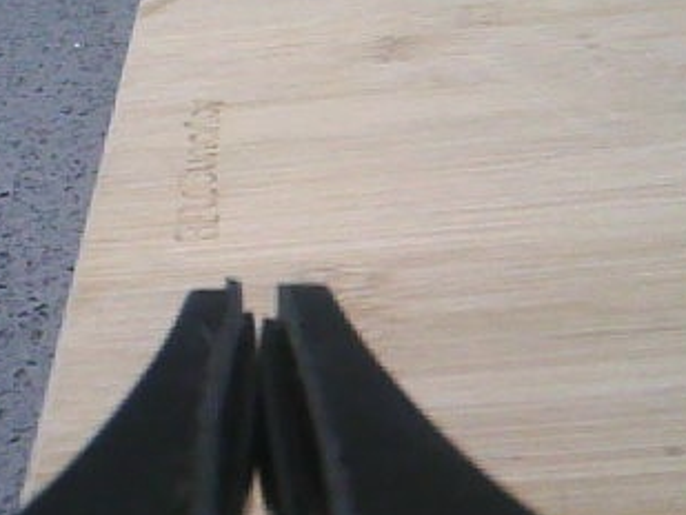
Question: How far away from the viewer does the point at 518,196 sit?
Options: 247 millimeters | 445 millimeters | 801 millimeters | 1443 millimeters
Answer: 247 millimeters

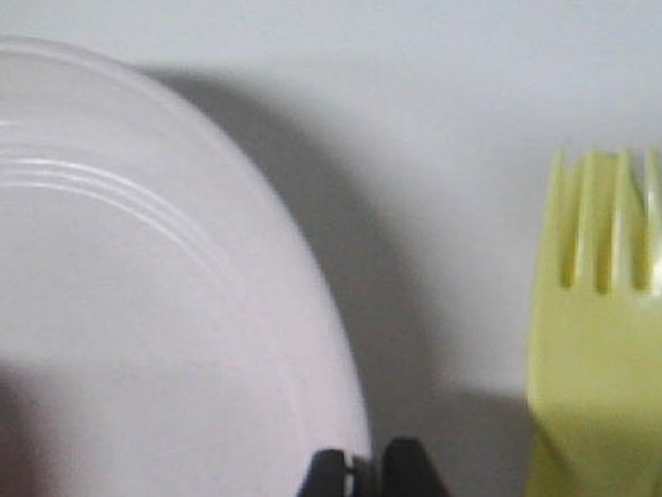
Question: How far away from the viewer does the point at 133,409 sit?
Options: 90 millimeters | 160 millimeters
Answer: 160 millimeters

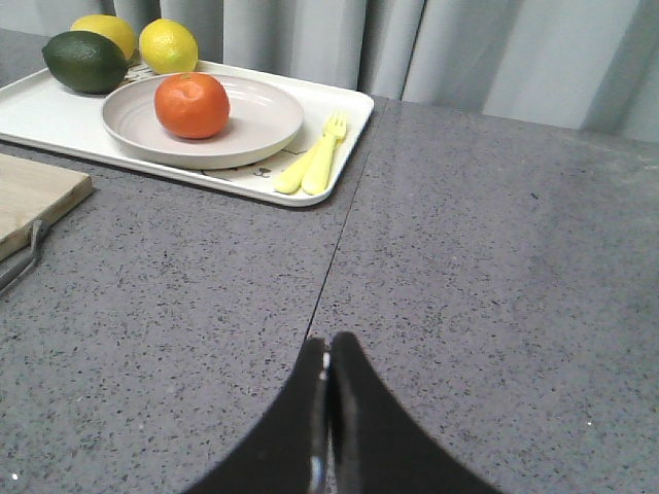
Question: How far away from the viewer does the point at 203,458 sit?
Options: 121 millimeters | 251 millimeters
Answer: 251 millimeters

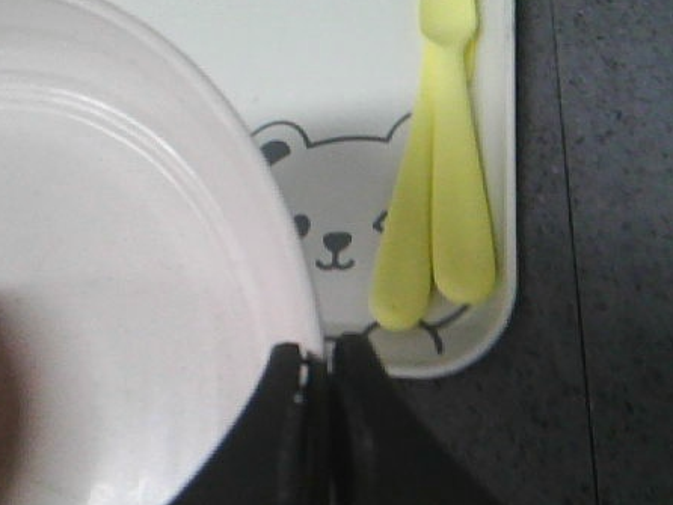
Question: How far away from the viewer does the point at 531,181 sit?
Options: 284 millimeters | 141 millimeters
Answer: 284 millimeters

